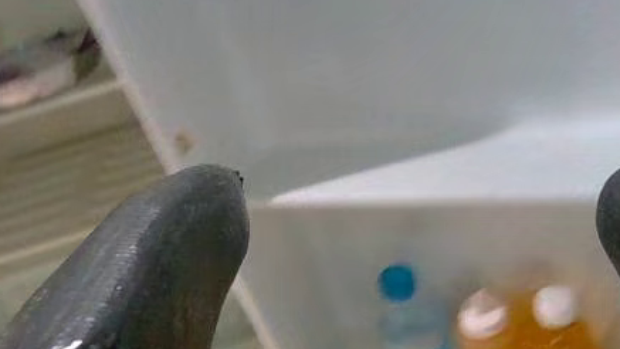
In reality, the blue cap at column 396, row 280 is 31 mm wide.
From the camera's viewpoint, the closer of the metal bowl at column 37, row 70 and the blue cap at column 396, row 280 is the blue cap.
